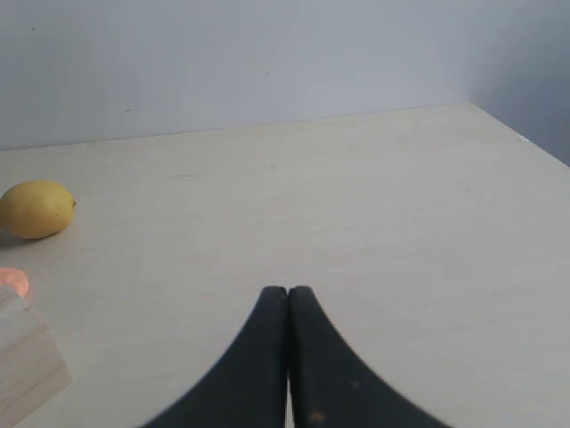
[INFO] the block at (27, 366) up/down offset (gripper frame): down 123 mm
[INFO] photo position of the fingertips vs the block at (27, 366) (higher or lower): higher
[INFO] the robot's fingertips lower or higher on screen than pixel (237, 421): higher
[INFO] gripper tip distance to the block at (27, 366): 238 mm
